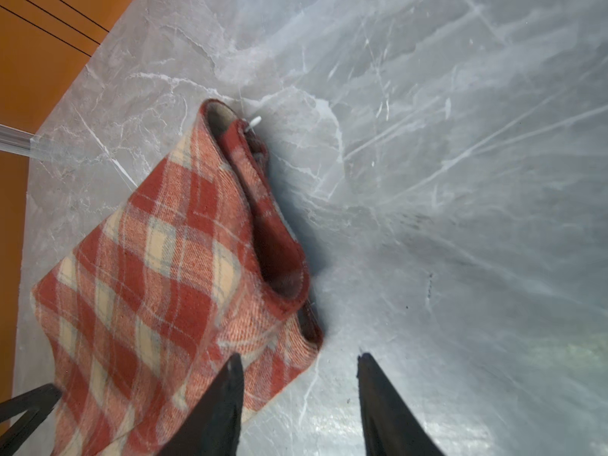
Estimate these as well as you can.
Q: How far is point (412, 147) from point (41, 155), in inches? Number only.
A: 29.7
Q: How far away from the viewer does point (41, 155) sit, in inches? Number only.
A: 21.4
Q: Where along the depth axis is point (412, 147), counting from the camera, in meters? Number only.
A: 0.154
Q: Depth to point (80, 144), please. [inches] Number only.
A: 16.9
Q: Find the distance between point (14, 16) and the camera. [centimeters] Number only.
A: 40.2
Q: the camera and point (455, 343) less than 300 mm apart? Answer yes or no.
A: Yes.
